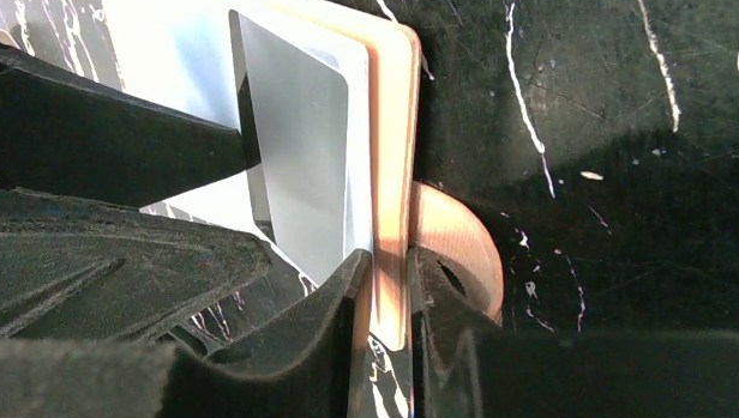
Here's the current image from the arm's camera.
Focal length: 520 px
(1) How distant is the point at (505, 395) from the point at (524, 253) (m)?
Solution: 0.095
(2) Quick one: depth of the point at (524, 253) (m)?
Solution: 0.121
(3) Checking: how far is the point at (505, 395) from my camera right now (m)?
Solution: 0.031
